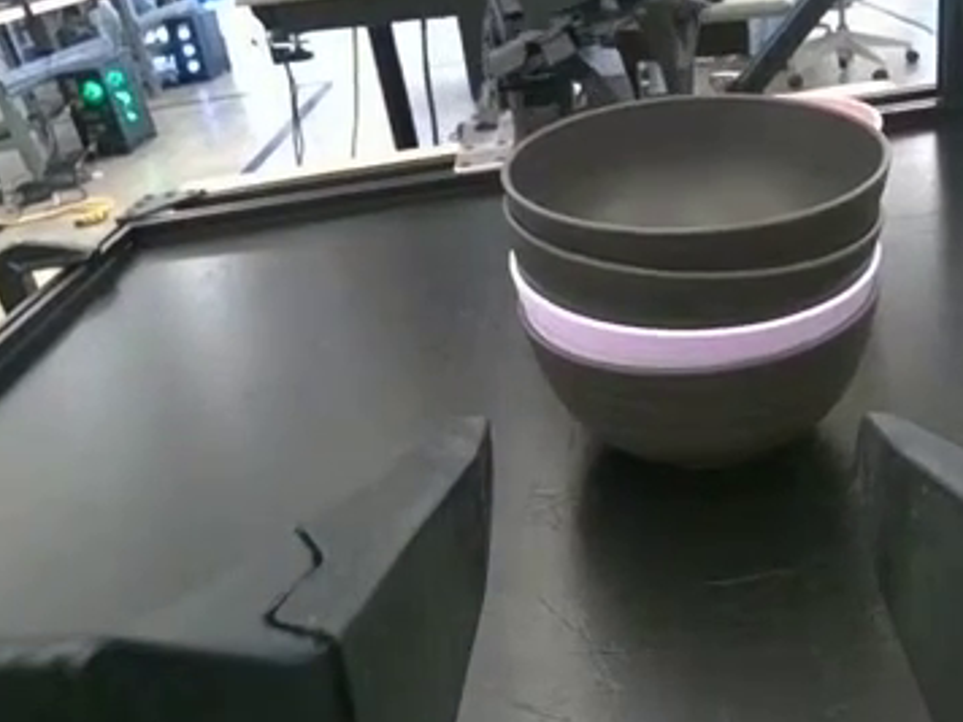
Which way should the gripper move sideways to get away from the dark bowl at pixel (704, 420), left or right?
Left.
If you start at the black bowl at pixel (626, 296) and move toward the dark bowl at pixel (704, 420) in the picture, do you go down or up?
Down.
Can you tell me whether moving the gripper 5 in forward would bring its fingertips beyond the dark bowl at pixel (704, 420)?
No.
